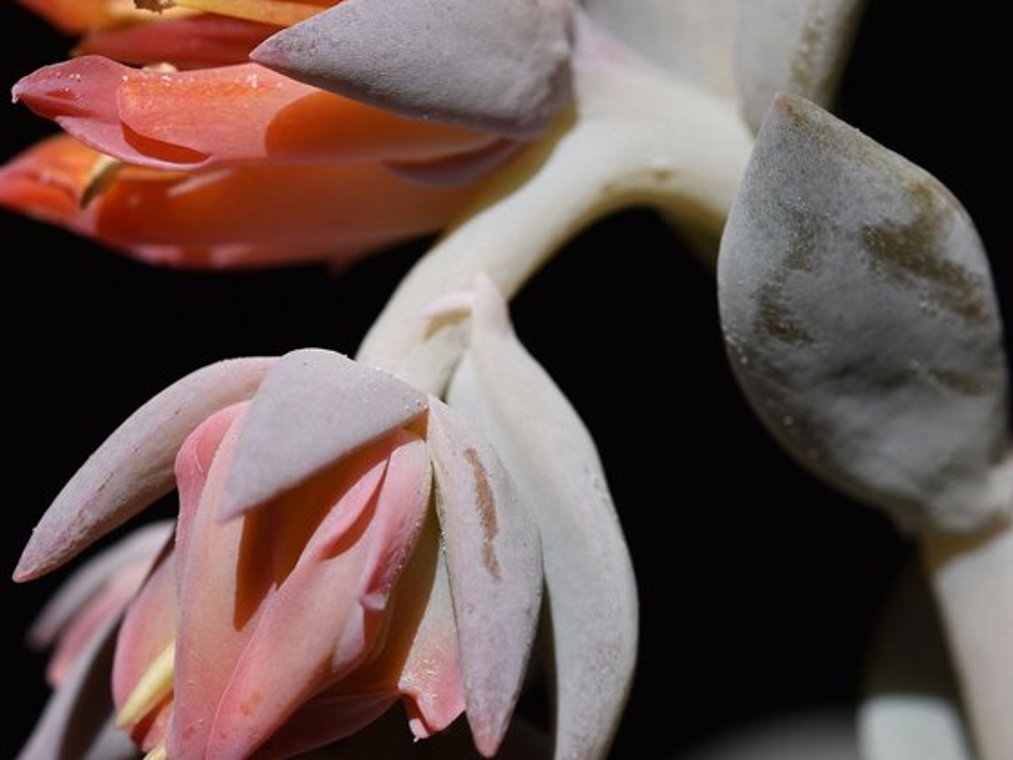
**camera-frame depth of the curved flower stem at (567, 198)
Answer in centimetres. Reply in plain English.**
The curved flower stem at (567, 198) is at a depth of 8.0 centimetres.

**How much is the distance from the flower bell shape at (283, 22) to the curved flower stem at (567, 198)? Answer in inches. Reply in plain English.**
The curved flower stem at (567, 198) lies at a distance from the flower bell shape at (283, 22) of about 0.3 inches.

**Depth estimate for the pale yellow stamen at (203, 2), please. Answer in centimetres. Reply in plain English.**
The pale yellow stamen at (203, 2) lies at roughly 7.7 centimetres from the camera.

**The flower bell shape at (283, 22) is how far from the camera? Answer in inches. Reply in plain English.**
Measured from the camera, the flower bell shape at (283, 22) is 3.1 inches away.

